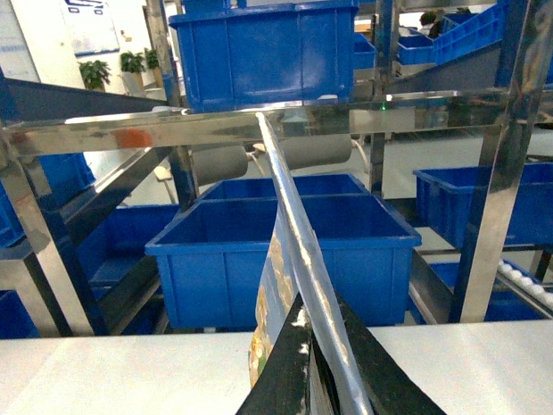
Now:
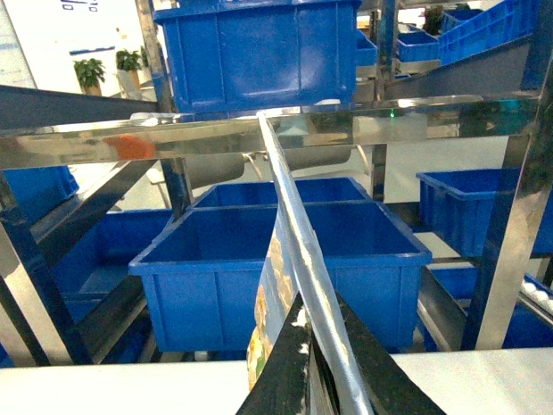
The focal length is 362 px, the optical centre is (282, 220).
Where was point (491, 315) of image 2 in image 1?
[474, 290]
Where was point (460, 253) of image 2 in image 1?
[454, 244]
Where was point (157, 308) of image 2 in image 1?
[170, 286]
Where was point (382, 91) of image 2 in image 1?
[379, 91]
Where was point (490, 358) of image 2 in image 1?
[474, 331]
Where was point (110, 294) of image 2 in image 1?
[124, 277]
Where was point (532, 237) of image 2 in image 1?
[507, 218]
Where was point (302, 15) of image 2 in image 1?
[305, 20]
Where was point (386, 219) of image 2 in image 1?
[382, 209]
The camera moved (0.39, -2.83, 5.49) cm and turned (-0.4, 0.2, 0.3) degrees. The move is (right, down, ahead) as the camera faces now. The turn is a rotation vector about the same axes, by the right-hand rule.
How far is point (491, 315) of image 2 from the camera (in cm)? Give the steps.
Same point in image 1: (474, 290)
Lens distortion: small
Corrected for the turn = (474, 290) rotated by (0.4, -0.2, -0.3) degrees = (472, 286)
Shift in y = 286 - 315 = -29 px
Pixels from centre = 286 - 220 = 66 px
Depth = (focal length * move down - pixels from centre * move ahead) / shift = (362 * (-2.83) - 66 * 5.49) / (-29) = (-1024.46 - 362.34) / (-29) = -1386.8 / (-29) = 47.8 cm
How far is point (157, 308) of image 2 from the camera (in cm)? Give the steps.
Same point in image 1: (170, 286)
Lens distortion: small
Corrected for the turn = (170, 286) rotated by (0.4, -0.2, -0.3) degrees = (169, 284)
Shift in y = 284 - 308 = -24 px
Pixels from centre = 284 - 220 = 64 px
Depth = (focal length * move down - pixels from centre * move ahead) / shift = (362 * (-2.83) - 64 * 5.49) / (-24) = (-1024.46 - 351.36) / (-24) = -1375.82 / (-24) = 57.3 cm
